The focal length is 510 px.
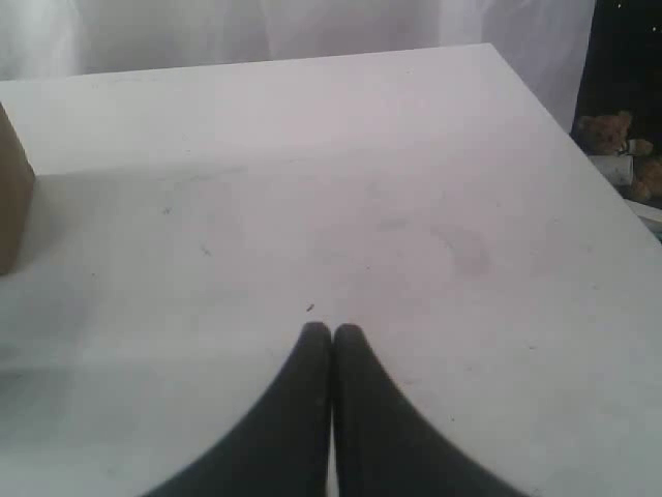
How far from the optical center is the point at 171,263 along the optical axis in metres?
0.39

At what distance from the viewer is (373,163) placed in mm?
480

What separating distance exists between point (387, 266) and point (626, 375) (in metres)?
0.16

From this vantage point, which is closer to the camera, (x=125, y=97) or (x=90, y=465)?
(x=90, y=465)

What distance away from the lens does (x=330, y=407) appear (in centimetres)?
9.5

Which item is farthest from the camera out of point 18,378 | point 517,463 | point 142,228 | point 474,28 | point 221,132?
point 474,28

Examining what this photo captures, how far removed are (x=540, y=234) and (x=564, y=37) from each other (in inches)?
19.00

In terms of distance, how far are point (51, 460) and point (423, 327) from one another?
225 millimetres

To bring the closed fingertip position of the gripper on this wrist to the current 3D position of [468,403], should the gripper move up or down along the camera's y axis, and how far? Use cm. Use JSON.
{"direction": "down", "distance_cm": 6.8}

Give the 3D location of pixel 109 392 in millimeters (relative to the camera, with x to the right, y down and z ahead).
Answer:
(-132, 100, 307)

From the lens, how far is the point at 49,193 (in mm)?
472

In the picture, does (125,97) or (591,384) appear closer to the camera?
(591,384)

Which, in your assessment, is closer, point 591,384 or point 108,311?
point 591,384

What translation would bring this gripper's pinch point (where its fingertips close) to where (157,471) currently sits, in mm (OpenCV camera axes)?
(-89, 97, 149)

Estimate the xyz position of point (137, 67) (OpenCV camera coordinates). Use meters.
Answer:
(-0.281, -0.230, 0.750)

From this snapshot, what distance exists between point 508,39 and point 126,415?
693 millimetres

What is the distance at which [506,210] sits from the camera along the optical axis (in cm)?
41.4

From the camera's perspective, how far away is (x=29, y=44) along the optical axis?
72.4 centimetres

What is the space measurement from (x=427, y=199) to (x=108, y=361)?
270 millimetres

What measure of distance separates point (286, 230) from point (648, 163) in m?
1.36

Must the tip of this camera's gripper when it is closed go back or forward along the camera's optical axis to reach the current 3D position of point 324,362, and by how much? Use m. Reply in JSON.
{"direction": "back", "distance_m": 0.024}

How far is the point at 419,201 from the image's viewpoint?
1.411ft

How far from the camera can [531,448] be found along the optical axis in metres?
0.27

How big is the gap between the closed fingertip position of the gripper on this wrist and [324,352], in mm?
21

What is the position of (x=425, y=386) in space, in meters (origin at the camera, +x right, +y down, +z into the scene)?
(0.056, 0.093, 0.297)

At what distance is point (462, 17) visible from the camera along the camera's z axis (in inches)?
28.31

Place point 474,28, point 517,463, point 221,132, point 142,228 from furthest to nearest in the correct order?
1. point 474,28
2. point 221,132
3. point 142,228
4. point 517,463
